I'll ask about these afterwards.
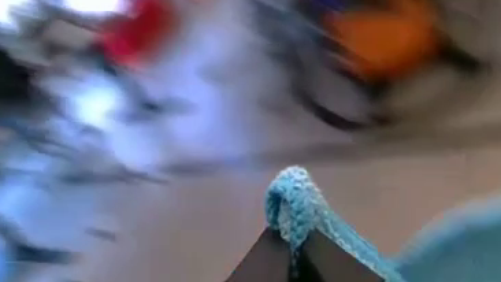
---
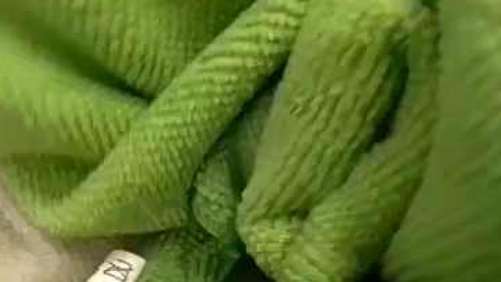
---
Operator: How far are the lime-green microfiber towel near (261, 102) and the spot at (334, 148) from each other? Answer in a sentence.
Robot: They're about 0.02 meters apart.
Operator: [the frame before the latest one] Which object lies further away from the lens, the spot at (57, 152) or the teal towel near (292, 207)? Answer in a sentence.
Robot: The spot at (57, 152), it's more distant.
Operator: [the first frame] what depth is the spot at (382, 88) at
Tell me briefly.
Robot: 2.28 meters, roughly.
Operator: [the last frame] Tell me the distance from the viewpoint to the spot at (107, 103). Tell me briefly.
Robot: Close to 0.10 meters.
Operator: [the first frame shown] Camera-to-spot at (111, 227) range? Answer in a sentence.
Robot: The spot at (111, 227) sits about 2.48 meters away.
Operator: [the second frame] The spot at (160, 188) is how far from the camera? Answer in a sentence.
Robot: The depth is 0.09 meters.
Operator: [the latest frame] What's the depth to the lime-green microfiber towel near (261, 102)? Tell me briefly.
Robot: 0.09 meters from the camera.
